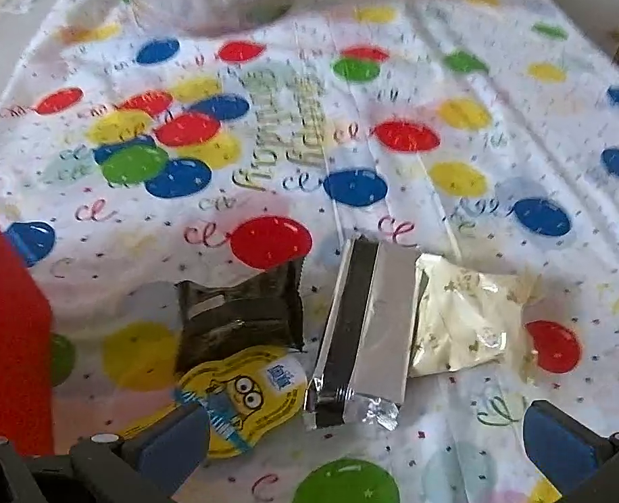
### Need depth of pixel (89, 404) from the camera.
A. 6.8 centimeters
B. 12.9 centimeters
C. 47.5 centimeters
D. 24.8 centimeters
D

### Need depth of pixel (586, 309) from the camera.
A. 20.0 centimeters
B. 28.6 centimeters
B

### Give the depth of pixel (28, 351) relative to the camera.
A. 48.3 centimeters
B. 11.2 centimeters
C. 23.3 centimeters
C

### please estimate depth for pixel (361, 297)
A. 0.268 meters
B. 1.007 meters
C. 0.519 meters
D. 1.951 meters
A

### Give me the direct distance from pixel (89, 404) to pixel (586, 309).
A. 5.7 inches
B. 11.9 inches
B

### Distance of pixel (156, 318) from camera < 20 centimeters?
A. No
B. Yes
A

